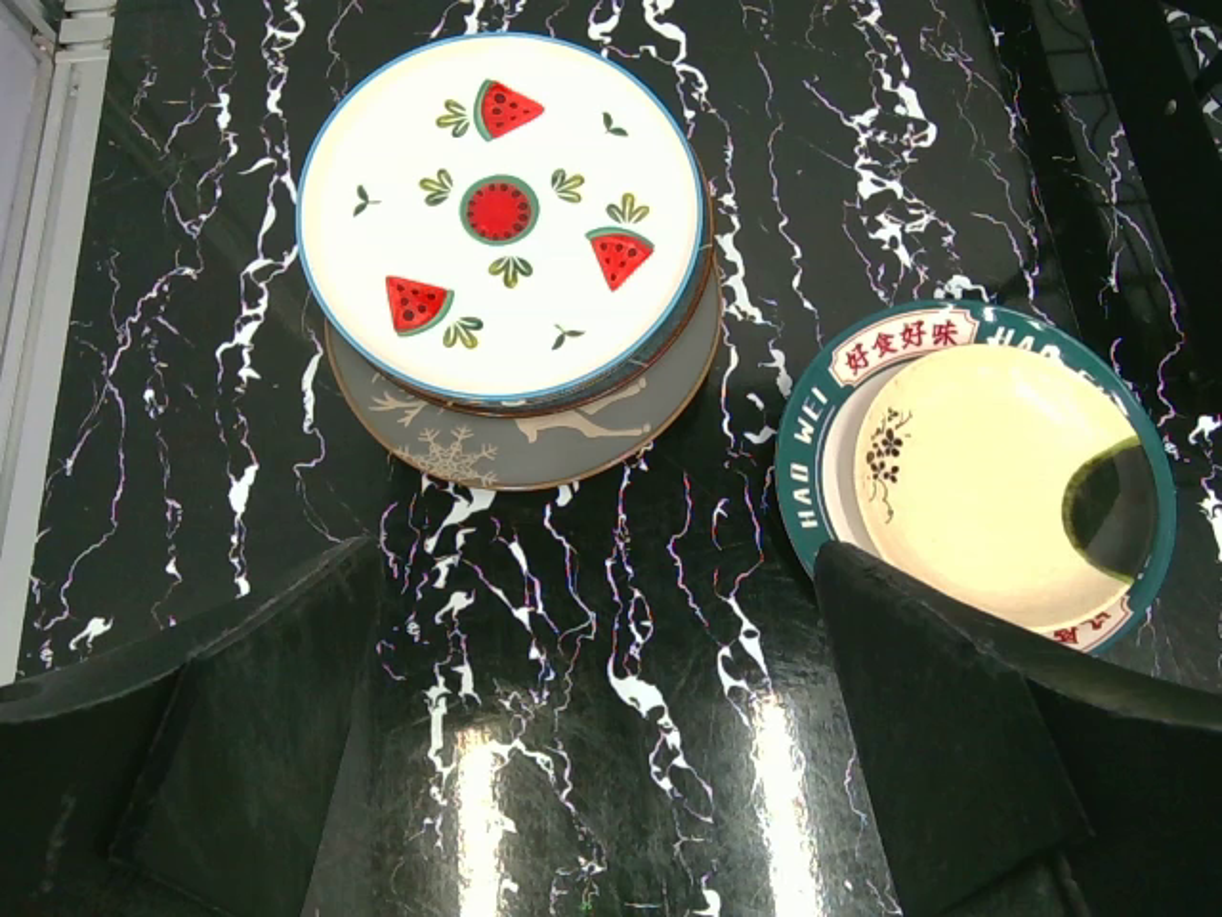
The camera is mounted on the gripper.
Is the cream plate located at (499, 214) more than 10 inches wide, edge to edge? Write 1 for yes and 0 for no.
0
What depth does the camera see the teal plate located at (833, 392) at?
Roughly 15.6 inches
